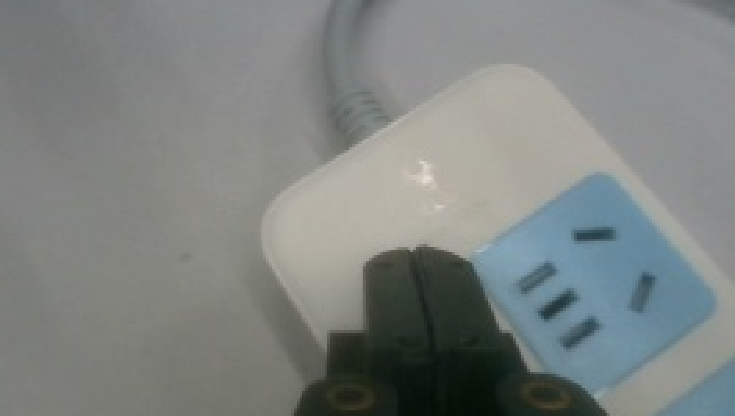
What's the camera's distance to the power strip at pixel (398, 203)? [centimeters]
About 12.1 centimeters.
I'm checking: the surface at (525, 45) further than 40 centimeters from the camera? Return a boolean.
False
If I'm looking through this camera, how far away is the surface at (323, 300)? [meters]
Close to 0.115 meters.
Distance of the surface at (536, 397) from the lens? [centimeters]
Somewhere near 7.0 centimeters.
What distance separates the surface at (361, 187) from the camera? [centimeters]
Around 12.3 centimeters.
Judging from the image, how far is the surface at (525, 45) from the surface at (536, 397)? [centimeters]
They're about 12.2 centimeters apart.
